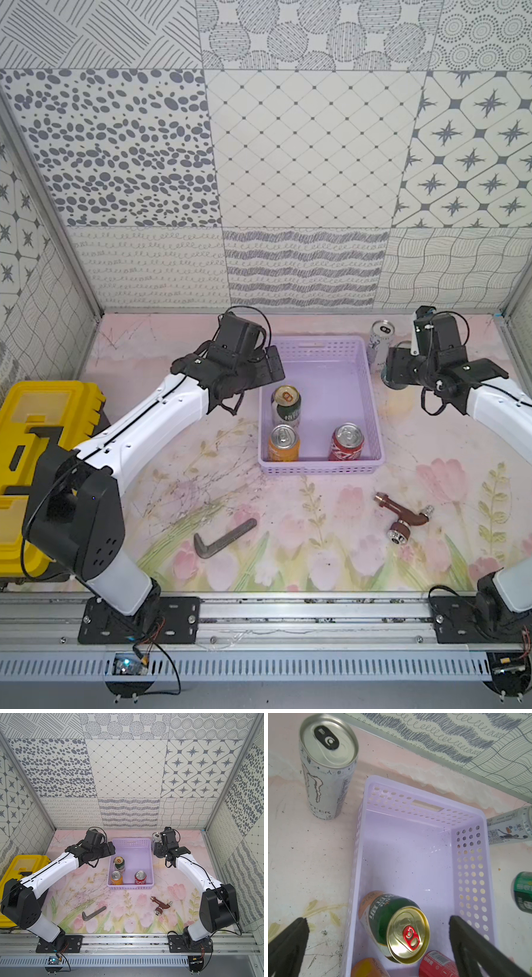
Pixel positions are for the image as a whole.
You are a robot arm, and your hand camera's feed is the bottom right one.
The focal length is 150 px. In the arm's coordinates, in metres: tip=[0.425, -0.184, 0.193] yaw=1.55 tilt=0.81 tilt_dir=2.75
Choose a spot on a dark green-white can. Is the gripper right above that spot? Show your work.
Dark green-white can: at (398, 925)
Going straight down, the gripper lands at: (350, 906)
Offset right in the image ~ 0.045 m
Offset up in the image ~ -0.017 m
Image right, in the arm's axes = (cos(yaw), sin(yaw)) = (cos(1.55), sin(1.55)) = (0.021, 1.000)
Image up, in the arm's axes = (-sin(yaw), cos(yaw)) = (-1.000, 0.021)
Move = offset right * image right + offset up * image up = 0.045 * (0.021, 1.000) + (-0.017) * (-1.000, 0.021) = (0.018, 0.045) m
Target = tip + move = (0.425, -0.184) + (0.018, 0.045) = (0.443, -0.139) m
Distance to move = sqrt(0.018**2 + 0.045**2) = 0.048 m
Lined up (within 0.02 m)? 0.048 >= 0.02, so no
